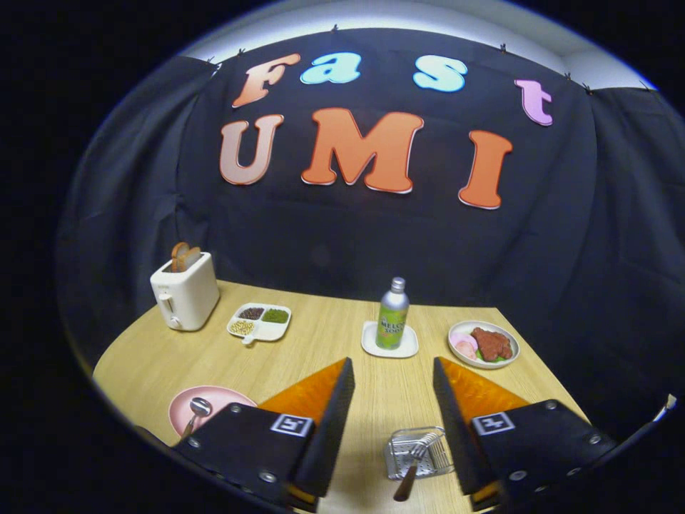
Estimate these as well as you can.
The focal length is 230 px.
How far off is the point at x=225, y=311 from whoever took this picture in inches? 25.0 inches
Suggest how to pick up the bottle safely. Grip its middle and keep it upright.
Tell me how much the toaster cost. The photo doesn't show what the toaster cost, so I can't tell.
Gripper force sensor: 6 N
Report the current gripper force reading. The gripper force sensor reads 6 N.
Can you estimate how far the table seen at x=360, y=399 is from the bottle seen at x=393, y=314 in inches? 8.3 inches
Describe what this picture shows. A two-jawed gripper faces a wooden table holding a white toaster, a bottle and several dishes, with colorful letters on a dark curtain behind.
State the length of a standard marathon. A standard marathon is about 42.195 kilometers long.
